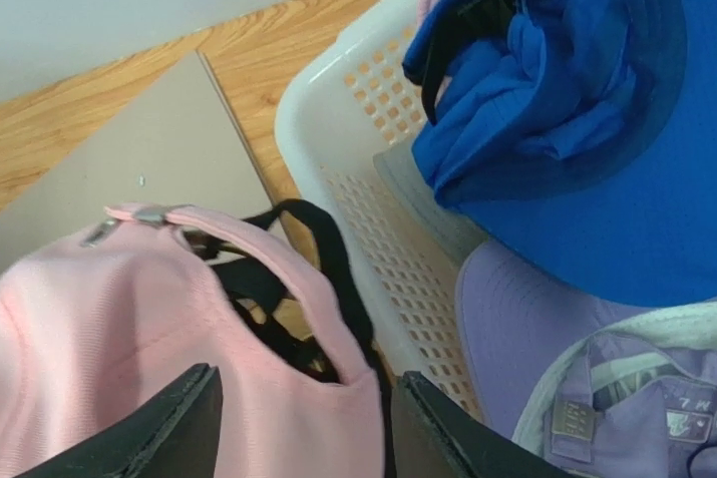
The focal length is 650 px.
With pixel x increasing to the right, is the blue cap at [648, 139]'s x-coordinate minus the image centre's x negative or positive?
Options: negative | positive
positive
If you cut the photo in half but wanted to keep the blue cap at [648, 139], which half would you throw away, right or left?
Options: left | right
left
